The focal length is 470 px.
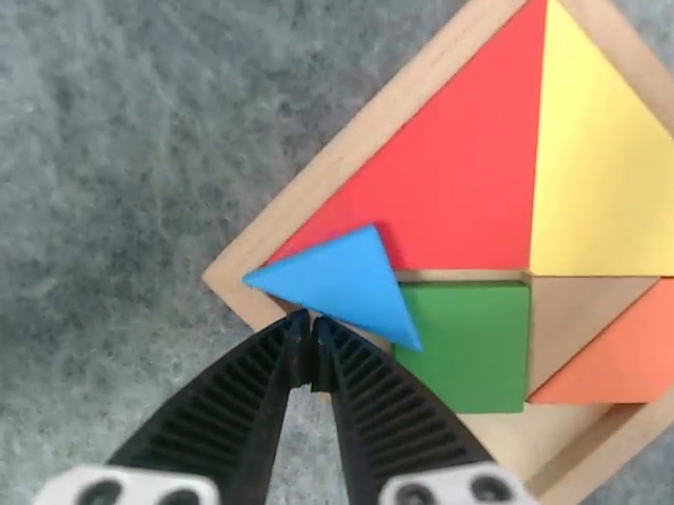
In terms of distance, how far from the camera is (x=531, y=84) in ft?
0.389

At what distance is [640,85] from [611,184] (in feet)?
0.083

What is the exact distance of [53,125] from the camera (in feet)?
0.412

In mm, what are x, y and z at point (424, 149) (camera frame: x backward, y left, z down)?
(-121, -20, -26)

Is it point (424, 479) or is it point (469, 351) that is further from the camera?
point (469, 351)

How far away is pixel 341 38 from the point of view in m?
0.125

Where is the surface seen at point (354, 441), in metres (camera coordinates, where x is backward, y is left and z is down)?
(-0.088, -0.001, 0.035)

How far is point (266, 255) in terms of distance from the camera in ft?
0.410

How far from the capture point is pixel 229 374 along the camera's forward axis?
101 mm

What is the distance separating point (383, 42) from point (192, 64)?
0.050 m

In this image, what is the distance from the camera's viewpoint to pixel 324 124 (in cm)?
12.8

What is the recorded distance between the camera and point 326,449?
142mm

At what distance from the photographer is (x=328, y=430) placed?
14.1 centimetres

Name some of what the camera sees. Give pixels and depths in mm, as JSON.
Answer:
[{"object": "light blue triangle", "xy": [342, 281], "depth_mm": 124}, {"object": "square wooden tray", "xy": [315, 178], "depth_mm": 122}, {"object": "red triangle", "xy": [443, 178], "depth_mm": 122}, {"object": "yellow triangle", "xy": [600, 178], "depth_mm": 121}, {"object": "green square", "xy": [463, 342], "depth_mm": 127}]

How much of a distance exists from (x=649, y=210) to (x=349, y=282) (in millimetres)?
80

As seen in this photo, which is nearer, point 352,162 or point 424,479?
point 424,479

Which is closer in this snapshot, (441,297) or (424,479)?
(424,479)

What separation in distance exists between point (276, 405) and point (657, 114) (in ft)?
0.384
